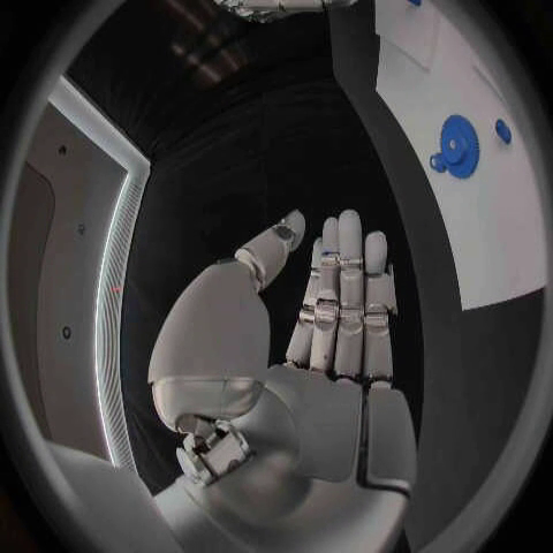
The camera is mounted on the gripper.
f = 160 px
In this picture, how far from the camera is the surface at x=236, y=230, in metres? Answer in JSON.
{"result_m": 0.725}
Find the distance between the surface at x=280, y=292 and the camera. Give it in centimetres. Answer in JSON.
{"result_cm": 60.7}
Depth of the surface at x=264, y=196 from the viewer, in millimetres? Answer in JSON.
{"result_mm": 704}
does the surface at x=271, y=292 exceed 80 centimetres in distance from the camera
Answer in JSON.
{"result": false}
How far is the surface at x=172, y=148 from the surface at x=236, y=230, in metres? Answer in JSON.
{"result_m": 1.287}
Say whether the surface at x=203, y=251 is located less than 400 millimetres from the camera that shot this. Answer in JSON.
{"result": false}
